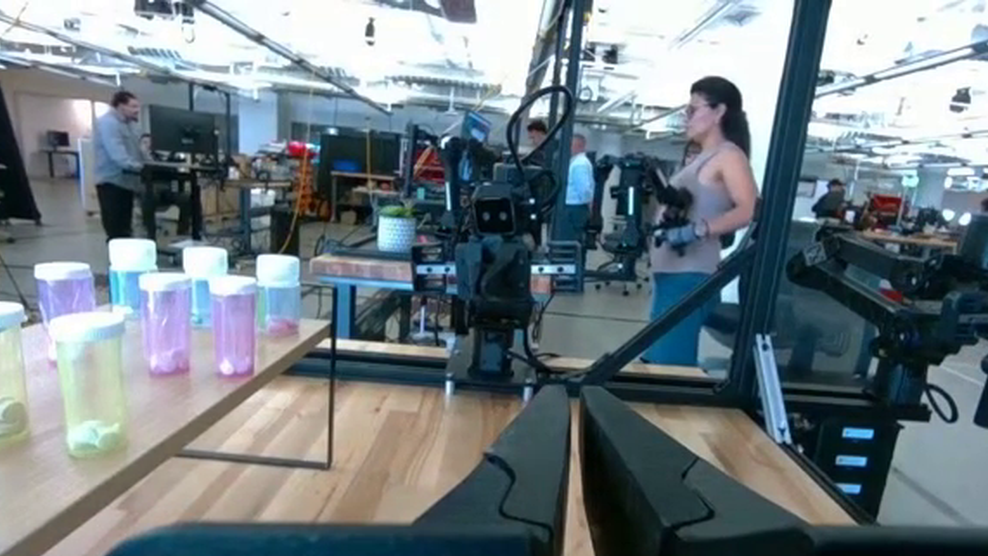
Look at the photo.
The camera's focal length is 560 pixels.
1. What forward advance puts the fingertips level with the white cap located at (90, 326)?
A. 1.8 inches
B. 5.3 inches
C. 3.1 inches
B
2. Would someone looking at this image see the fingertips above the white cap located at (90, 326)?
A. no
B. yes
A
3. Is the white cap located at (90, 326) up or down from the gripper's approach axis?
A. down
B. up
A
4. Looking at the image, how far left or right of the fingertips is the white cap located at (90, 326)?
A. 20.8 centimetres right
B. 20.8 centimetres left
B
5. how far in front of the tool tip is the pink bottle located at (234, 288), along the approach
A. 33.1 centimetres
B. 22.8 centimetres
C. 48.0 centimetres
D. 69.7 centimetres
B
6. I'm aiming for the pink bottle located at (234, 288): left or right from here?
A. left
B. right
A
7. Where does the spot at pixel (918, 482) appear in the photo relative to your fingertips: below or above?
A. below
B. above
A
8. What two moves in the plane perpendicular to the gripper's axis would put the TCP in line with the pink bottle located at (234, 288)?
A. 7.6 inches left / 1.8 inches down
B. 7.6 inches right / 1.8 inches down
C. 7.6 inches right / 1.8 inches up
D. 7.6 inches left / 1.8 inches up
A
